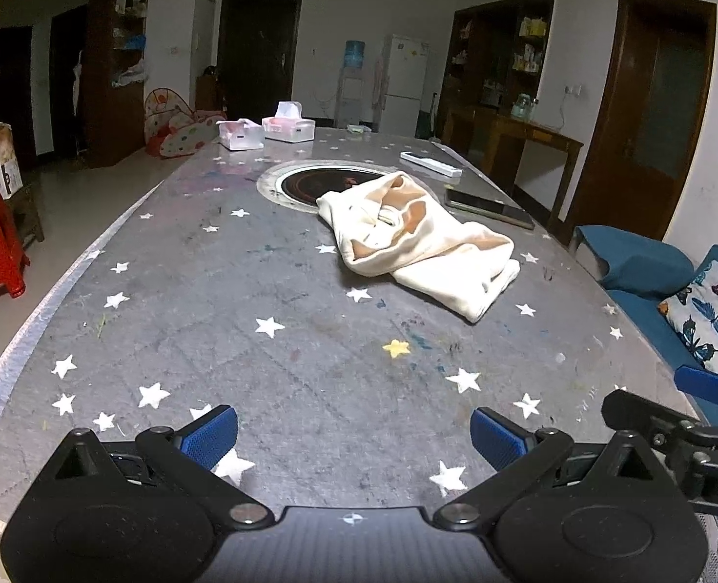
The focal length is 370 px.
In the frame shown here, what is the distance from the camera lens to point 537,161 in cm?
264.0

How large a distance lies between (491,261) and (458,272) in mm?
69

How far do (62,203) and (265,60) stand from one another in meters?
3.121

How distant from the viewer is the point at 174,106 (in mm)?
3307

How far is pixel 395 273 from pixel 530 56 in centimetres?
353.2

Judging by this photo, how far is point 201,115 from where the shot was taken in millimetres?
3358

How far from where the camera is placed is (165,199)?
0.501 metres

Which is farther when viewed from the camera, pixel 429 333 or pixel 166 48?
pixel 166 48

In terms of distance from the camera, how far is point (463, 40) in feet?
12.163

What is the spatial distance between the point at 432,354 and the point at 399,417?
0.242 ft

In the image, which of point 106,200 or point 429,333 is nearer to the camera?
point 429,333

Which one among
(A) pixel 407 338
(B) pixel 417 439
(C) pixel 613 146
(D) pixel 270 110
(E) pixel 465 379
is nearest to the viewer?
(B) pixel 417 439

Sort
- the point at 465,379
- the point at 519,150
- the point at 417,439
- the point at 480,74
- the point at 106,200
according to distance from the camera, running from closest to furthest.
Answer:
the point at 417,439, the point at 465,379, the point at 106,200, the point at 519,150, the point at 480,74

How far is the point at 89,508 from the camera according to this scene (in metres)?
0.045

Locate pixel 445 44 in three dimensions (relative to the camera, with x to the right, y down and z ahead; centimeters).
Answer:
(116.8, -339.2, 399.6)

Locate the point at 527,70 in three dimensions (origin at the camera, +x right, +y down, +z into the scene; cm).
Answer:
(156.1, -210.2, 266.5)

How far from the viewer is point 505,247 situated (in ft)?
1.334

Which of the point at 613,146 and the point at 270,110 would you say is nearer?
the point at 613,146

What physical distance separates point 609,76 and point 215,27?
172.53 inches

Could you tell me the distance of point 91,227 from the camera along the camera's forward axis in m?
1.820

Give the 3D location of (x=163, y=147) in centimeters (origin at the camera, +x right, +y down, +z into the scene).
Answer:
(-182.3, -139.5, 287.0)

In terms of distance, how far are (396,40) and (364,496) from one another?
476.2 centimetres

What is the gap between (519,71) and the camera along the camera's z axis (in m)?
2.785
